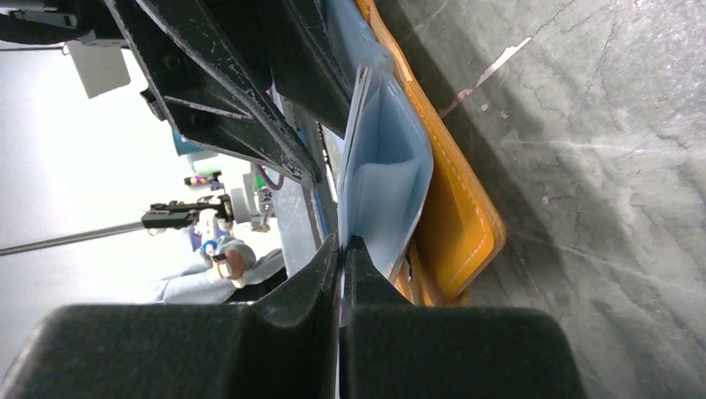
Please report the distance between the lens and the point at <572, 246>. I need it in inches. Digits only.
3.8
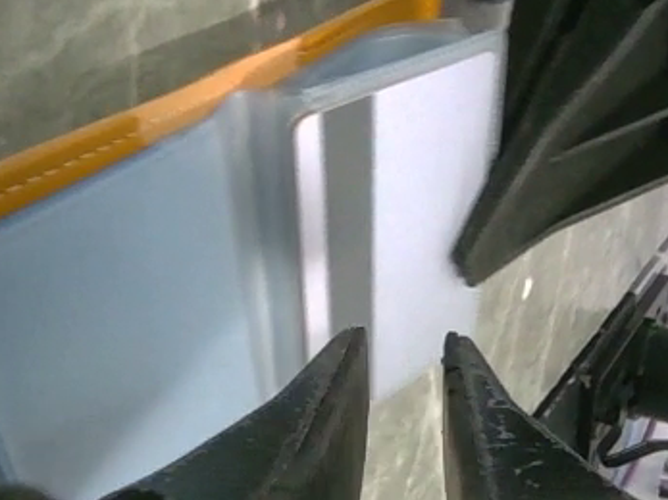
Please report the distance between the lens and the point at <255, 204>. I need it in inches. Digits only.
6.5
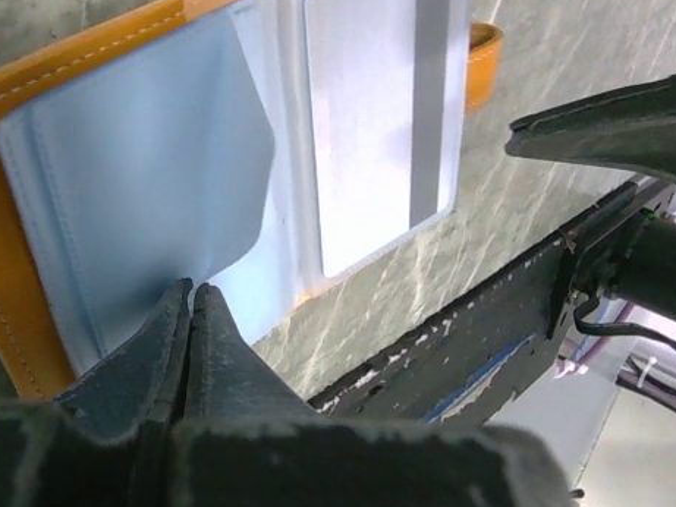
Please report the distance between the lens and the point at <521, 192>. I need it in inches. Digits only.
12.5
